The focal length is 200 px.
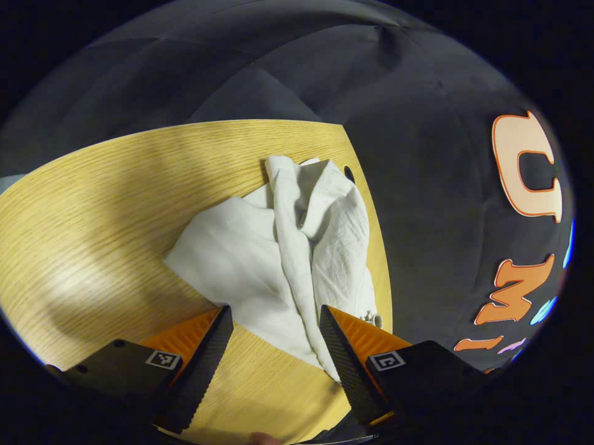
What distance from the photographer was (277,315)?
0.15 meters

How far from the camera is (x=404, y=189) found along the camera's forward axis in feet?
1.53

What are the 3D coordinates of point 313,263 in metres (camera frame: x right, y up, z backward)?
(0.016, -0.045, -0.188)

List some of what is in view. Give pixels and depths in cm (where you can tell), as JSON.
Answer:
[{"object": "table", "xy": [83, 210]}, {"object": "trousers", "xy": [275, 247], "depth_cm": 16.4}]

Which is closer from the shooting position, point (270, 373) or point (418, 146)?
point (270, 373)

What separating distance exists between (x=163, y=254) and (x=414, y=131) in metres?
0.54

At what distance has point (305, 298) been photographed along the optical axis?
17.5 cm

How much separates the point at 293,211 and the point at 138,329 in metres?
0.17

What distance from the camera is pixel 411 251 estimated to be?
1.740 ft

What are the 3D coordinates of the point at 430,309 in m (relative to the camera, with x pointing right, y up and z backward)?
(0.502, -0.353, -0.537)

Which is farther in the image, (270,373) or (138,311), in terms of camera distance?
(270,373)

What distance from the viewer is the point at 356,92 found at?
0.40 m

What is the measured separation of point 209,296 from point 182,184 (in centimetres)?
9.5

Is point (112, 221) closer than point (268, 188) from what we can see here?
Yes

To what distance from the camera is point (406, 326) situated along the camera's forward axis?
0.63 m

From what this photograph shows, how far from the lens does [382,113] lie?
0.40 meters

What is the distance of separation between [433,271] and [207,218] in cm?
64.0

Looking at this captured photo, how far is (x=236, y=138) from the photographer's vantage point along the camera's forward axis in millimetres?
168
